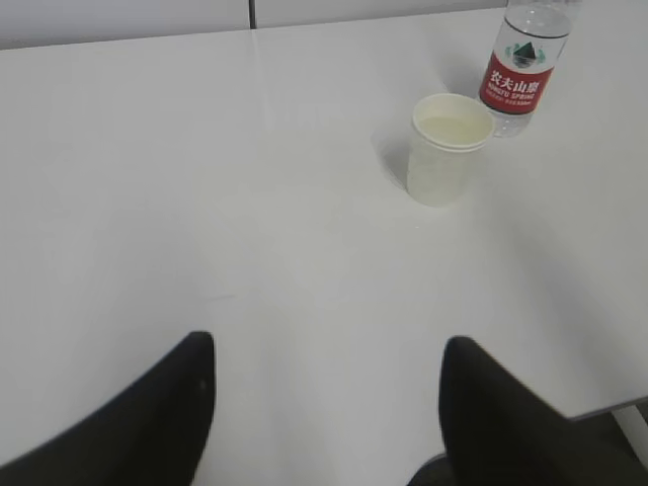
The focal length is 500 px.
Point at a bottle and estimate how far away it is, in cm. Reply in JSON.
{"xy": [537, 27], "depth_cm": 46.6}
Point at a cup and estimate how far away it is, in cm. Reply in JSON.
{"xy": [453, 126], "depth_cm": 43.3}
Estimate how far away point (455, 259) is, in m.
0.435
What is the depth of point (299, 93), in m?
0.584
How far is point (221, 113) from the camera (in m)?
0.555
